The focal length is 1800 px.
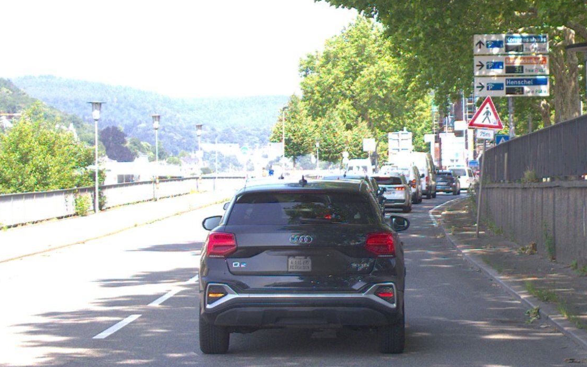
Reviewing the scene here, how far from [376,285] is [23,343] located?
3986mm

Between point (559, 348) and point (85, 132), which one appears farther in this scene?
point (85, 132)

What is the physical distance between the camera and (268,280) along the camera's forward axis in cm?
1480

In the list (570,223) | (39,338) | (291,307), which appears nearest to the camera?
(291,307)

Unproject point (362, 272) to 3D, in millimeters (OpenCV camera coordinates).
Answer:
(570, 726, 14815)

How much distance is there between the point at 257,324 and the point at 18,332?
4315 millimetres

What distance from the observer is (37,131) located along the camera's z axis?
6327cm

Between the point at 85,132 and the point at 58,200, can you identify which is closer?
the point at 58,200

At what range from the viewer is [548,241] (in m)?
33.0

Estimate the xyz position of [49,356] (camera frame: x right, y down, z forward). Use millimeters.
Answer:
(-2096, 1480, 15595)

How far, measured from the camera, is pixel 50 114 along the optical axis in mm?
65669

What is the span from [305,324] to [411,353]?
3.25 feet

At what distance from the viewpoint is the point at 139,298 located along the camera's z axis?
75.7ft

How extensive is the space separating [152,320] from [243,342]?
3.89m

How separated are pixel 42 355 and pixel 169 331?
8.23 ft

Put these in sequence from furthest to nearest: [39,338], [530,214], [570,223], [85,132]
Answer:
[85,132]
[530,214]
[570,223]
[39,338]

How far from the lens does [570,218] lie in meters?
29.9

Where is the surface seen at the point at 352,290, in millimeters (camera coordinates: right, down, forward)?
(489, 880, 14867)

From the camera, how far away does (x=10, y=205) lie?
5083cm

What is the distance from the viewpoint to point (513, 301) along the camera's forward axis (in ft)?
73.3

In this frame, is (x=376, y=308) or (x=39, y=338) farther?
(x=39, y=338)

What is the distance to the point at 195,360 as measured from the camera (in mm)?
15208

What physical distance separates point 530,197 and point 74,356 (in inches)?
910
